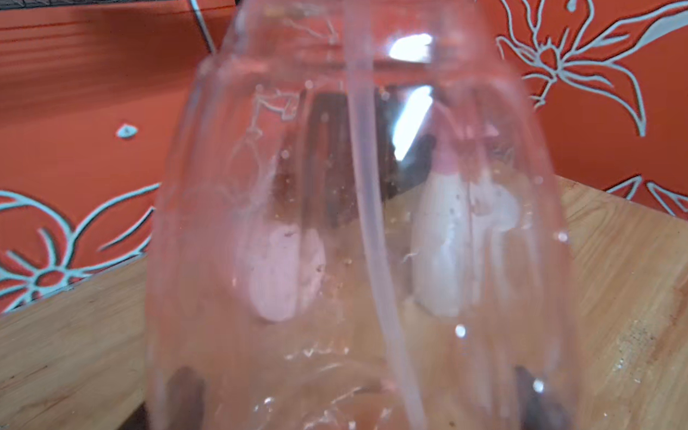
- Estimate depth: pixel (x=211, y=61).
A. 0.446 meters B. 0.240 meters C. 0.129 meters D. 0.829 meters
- A.
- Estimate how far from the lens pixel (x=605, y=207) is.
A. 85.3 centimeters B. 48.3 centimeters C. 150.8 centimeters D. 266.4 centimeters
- B.
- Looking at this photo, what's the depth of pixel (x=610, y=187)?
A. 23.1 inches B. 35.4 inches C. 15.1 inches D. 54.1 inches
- A.
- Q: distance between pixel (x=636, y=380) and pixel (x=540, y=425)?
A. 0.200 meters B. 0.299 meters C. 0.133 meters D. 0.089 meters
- B.
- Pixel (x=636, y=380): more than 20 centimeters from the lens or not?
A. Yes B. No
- A.
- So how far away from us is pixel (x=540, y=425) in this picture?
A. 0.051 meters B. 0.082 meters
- B.
